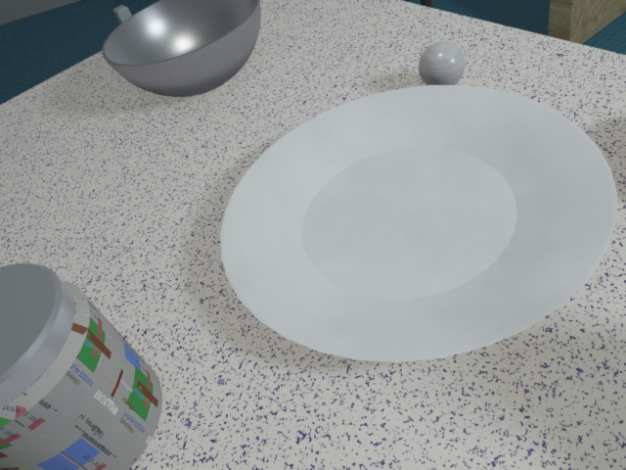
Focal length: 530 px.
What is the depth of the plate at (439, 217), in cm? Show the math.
True size: about 24.7 cm
Edges: (225, 271), (611, 175)
Apparent size = sqrt((611 - 225)^2 + (271 - 175)^2) = 398 px
Depth = focal length * true size / apparent size = 530 * 24.7 / 398 = 32.9 cm
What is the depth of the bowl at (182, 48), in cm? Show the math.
True size: about 16.4 cm
Edges: (102, 48), (253, 48)
Apparent size = 253 - 102 = 151 px
Depth = focal length * true size / apparent size = 530 * 16.4 / 151 = 57.6 cm
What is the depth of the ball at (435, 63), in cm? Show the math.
True size: about 3.8 cm
Edges: (419, 63), (465, 63)
Apparent size = 465 - 419 = 46 px
Depth = focal length * true size / apparent size = 530 * 3.8 / 46 = 43.8 cm
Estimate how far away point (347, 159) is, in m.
0.426
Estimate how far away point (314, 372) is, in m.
0.307
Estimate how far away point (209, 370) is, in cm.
32.6
